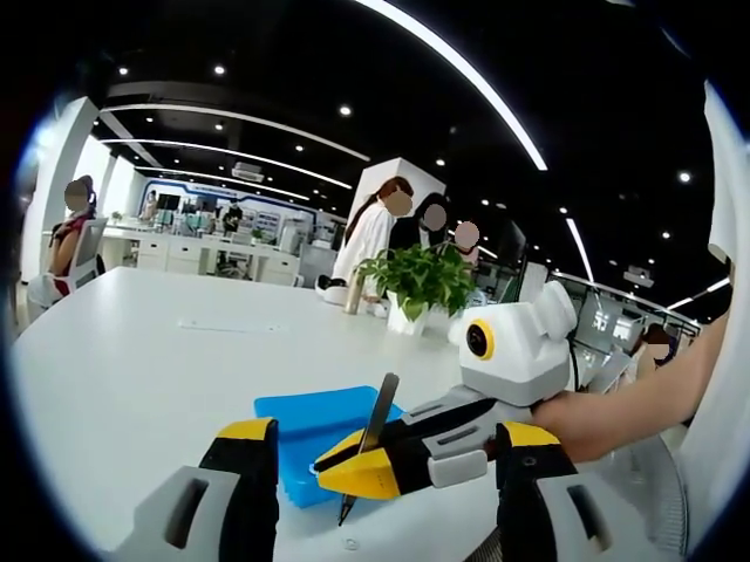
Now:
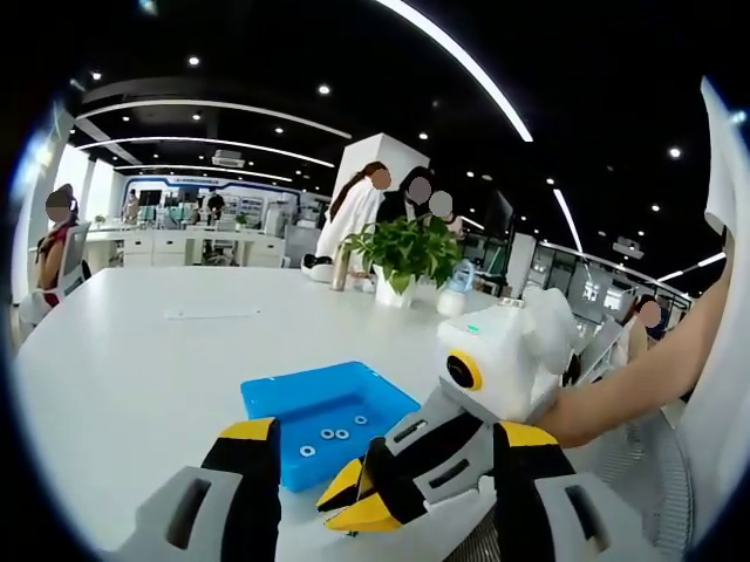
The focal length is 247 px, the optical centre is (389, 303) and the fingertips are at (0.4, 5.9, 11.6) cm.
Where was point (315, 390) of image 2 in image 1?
[327, 411]
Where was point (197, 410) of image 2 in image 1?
[206, 419]
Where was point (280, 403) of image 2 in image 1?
[291, 421]
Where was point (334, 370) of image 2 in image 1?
[346, 393]
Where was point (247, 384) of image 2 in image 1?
[260, 401]
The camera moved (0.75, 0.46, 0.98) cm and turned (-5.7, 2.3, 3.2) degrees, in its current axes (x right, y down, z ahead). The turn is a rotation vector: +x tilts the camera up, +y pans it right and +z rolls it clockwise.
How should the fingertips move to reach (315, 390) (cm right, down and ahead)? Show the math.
Same point in image 1: (327, 411)
Lens distortion: small
Without the rotation = (327, 411) rotated by (5.7, -2.3, -3.2) degrees = (324, 387)
Disparity in x = 324 - 315 = 9 px, too small to triangulate
Depth ~ 28.5 cm
Right of the camera ~ -9.2 cm
Down from the camera ~ 10.8 cm
Offset = (right, down, depth) - fingertips = (-9.2, 10.8, 28.5) - (0.4, 5.9, 11.6) = (-9.6, 4.9, 16.9) cm
If I closed now, would that point be between the fingertips? no
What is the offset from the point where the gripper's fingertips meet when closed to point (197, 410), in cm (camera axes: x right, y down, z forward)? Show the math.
Same point in image 1: (206, 419)
Lens distortion: too large to triangulate
Depth ~ 20.8 cm
Right of the camera ~ -23.0 cm
Down from the camera ~ 12.7 cm
Offset = (right, down, depth) - fingertips = (-23.0, 12.7, 20.8) - (0.4, 5.9, 11.6) = (-23.4, 6.8, 9.2) cm
If I closed now, would that point be between the fingertips? no
